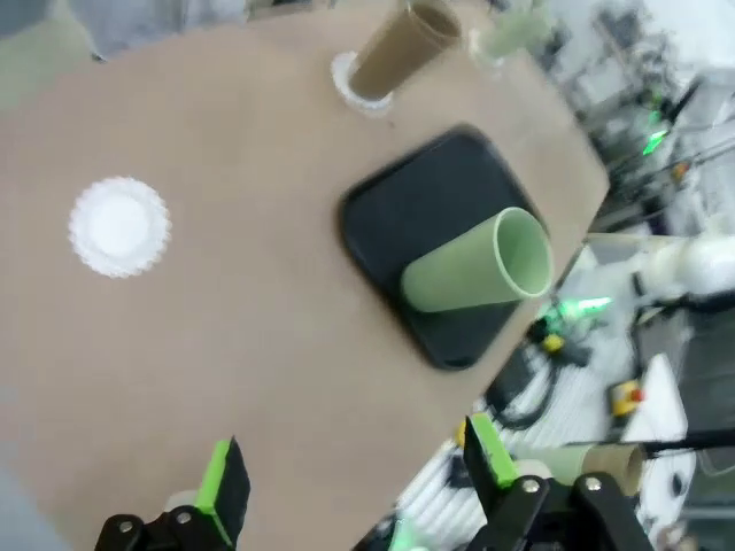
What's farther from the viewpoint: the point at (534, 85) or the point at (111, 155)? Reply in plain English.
In terms of distance to the camera, between the point at (534, 85) and the point at (111, 155) the larger belongs to the point at (534, 85).
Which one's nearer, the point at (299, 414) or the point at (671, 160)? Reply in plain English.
Depth-wise, of the point at (299, 414) and the point at (671, 160), the nearer is the point at (299, 414).
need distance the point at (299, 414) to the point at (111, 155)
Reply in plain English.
The Euclidean distance from the point at (299, 414) to the point at (111, 155) measures 32.0 centimeters.
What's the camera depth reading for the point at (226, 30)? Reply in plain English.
The z-distance from the camera to the point at (226, 30) is 44.0 centimeters.
